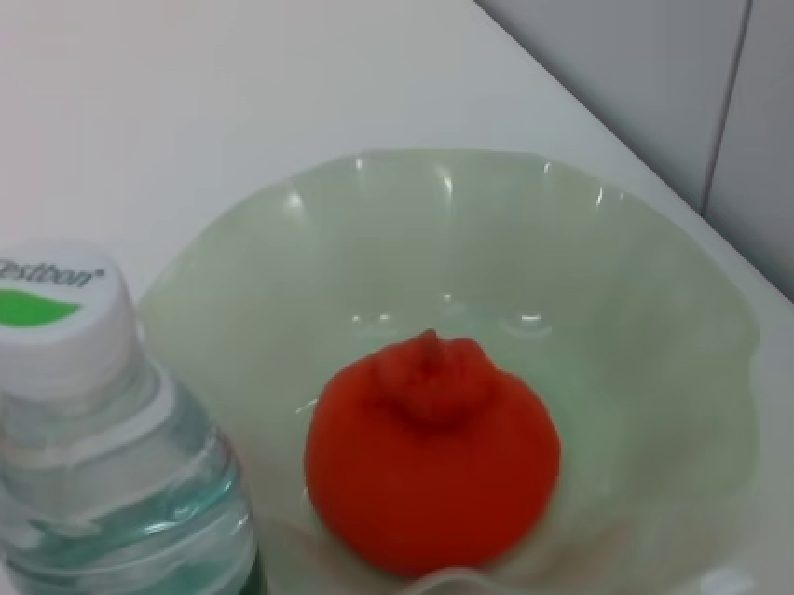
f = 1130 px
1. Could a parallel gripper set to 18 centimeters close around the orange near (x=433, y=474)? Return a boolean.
True
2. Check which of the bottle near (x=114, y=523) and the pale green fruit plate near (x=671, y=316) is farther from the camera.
Between the bottle near (x=114, y=523) and the pale green fruit plate near (x=671, y=316), the one lying at greater depth is the pale green fruit plate.
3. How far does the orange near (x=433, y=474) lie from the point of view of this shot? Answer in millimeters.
From the viewpoint of this photo, the orange near (x=433, y=474) is 367 millimeters away.
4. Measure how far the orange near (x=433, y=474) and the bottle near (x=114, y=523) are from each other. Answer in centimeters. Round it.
A straight line from the orange near (x=433, y=474) to the bottle near (x=114, y=523) would be 13 centimeters long.
